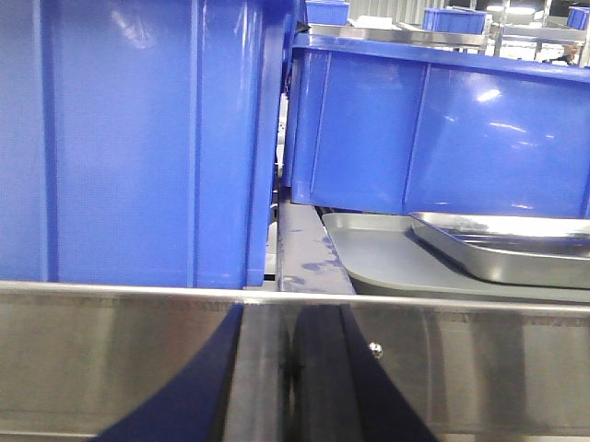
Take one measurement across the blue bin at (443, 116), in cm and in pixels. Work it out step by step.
Actual span ≈ 16.2 cm
Edges: (433, 211), (450, 52)
Span in pixels = √((450 - 433)² + (211 - 52)²) = 160 px
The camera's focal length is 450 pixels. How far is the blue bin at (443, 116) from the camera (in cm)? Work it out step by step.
Distance = focal length × actual span / span in pixels = 450 × 16.2 / 160 = 45.6 cm
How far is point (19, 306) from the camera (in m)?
0.217
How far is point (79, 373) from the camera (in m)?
0.215
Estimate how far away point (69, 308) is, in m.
0.216
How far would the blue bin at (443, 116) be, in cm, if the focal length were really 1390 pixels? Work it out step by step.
Distance = focal length × actual span / span in pixels = 1390 × 16.2 / 160 = 140.7 cm
